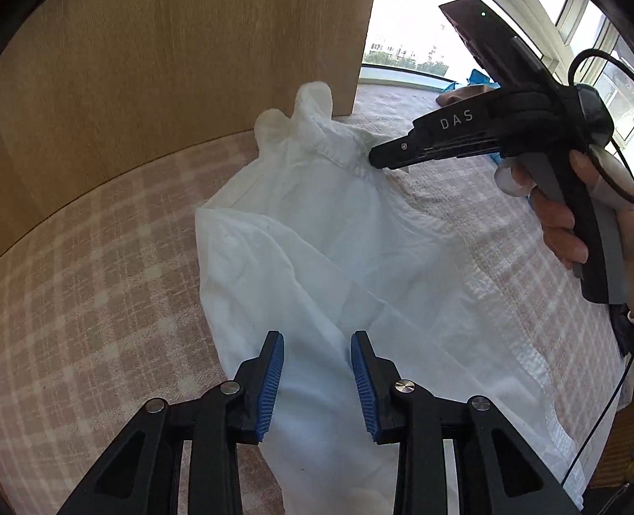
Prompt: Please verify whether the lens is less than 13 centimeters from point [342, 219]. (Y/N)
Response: N

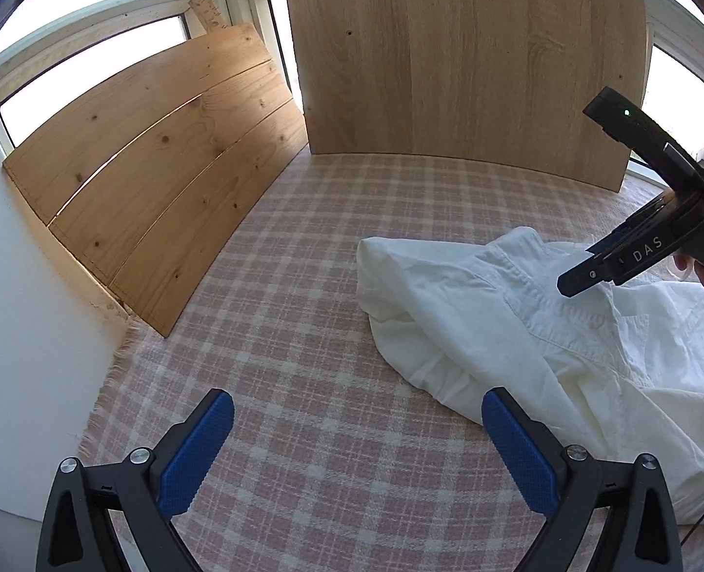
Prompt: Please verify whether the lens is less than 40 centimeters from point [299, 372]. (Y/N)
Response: Y

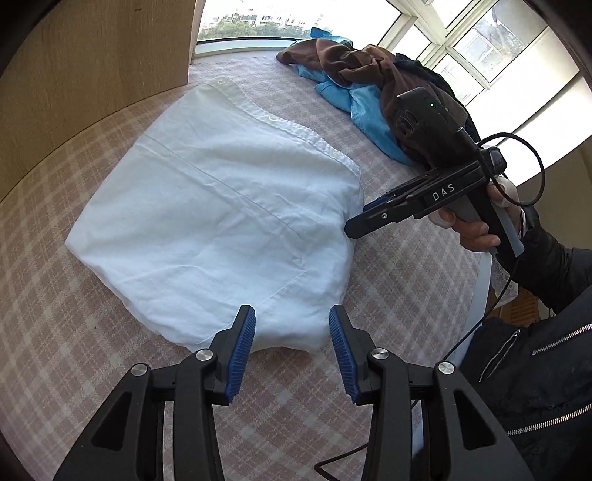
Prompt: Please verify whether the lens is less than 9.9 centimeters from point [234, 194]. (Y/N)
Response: N

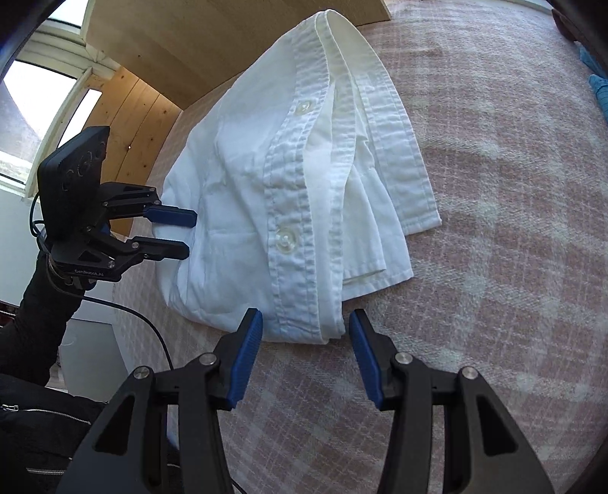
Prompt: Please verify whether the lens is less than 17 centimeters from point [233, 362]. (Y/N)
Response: Y

